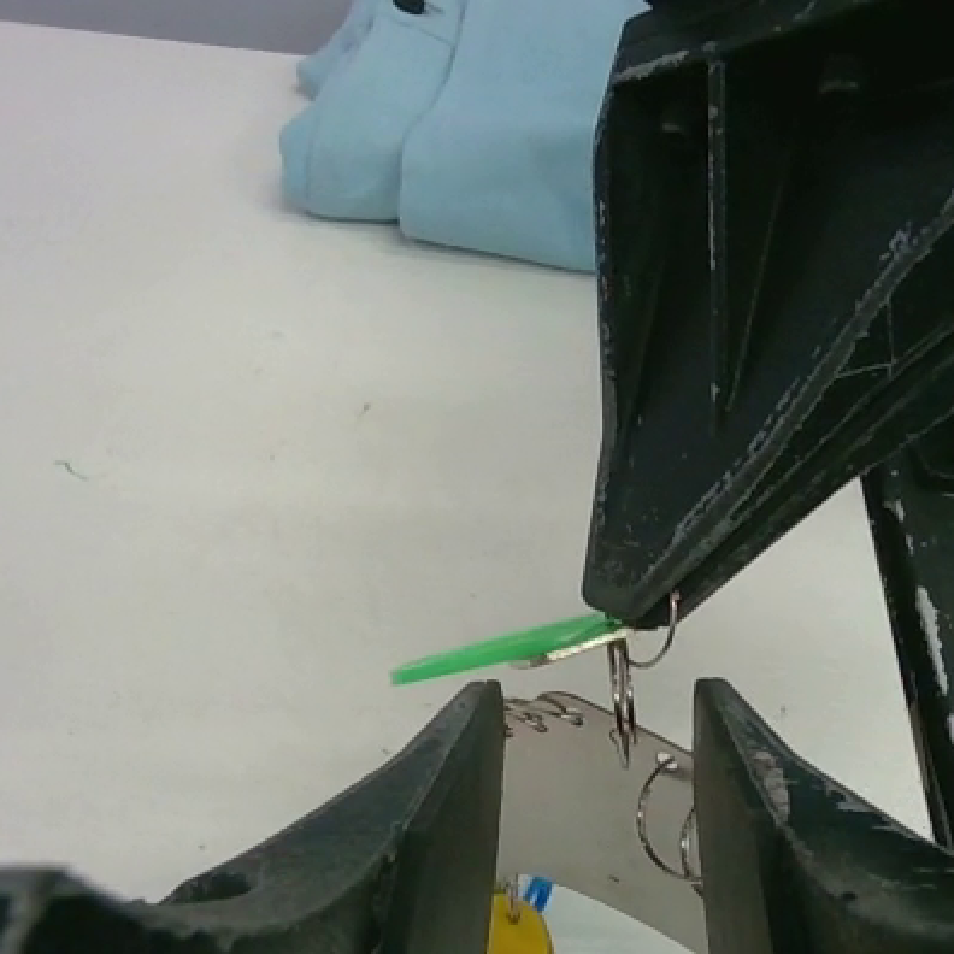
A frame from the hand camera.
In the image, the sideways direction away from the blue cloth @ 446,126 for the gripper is right.
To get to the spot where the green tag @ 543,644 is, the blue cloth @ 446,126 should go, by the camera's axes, 2.6 inches right, 8.9 inches down and 11.4 inches back.
